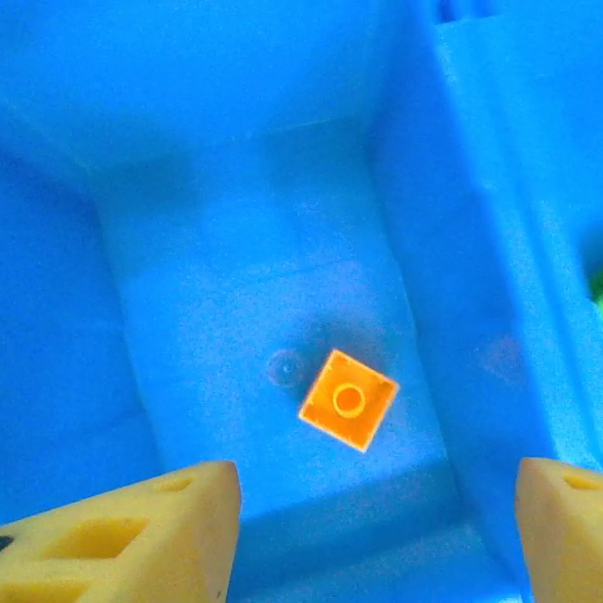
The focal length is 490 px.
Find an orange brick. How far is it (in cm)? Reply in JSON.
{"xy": [347, 402], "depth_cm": 21.1}
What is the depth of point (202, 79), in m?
0.18
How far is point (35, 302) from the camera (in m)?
0.15
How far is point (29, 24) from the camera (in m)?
0.14
